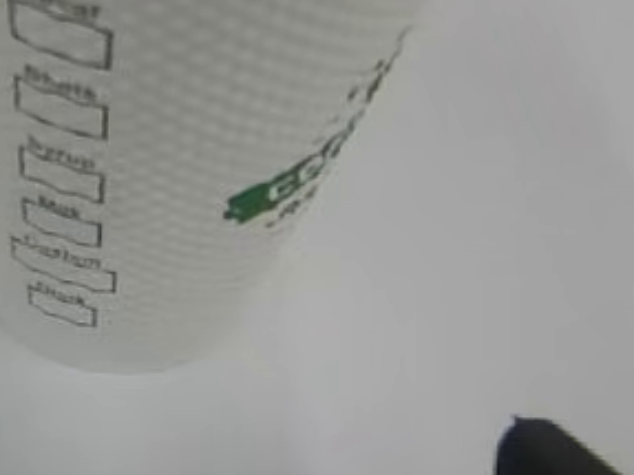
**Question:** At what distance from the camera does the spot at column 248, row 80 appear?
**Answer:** approx. 135 mm

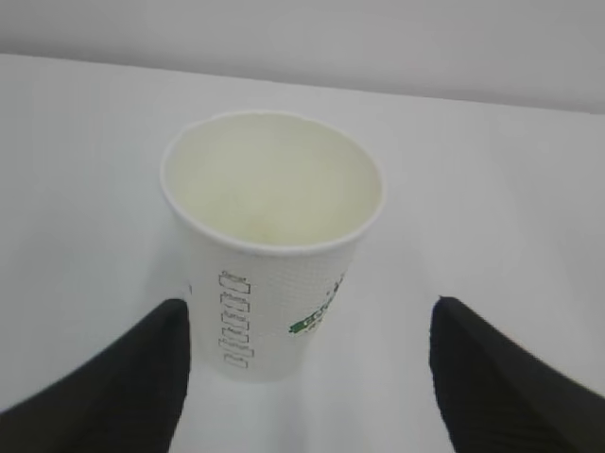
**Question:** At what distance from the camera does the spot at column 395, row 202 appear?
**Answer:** approx. 377 mm

